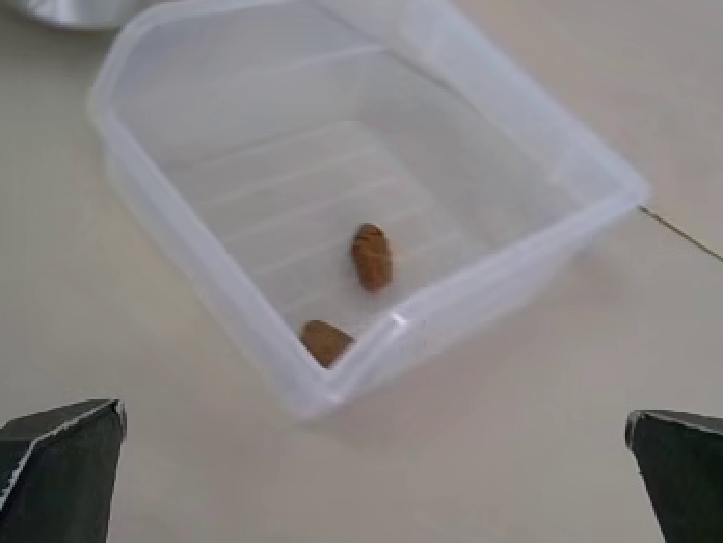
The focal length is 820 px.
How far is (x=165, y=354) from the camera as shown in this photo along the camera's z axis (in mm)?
224

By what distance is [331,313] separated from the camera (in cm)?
25.4

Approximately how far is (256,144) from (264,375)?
101 mm

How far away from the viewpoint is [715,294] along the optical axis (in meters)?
0.33

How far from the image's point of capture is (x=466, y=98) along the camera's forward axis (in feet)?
1.04

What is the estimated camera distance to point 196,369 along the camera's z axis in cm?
22.4

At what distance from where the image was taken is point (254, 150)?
0.966 feet

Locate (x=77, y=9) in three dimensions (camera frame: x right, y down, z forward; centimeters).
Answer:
(-9.5, -8.6, 27.2)

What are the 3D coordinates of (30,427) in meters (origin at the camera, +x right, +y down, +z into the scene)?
(-0.035, 0.016, 0.083)

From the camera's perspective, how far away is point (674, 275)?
0.33 meters

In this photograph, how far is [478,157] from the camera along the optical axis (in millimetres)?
314

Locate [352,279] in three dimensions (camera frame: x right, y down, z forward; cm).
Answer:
(-0.4, 0.3, 26.6)

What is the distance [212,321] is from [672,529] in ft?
0.55

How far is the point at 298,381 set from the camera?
21.8 cm
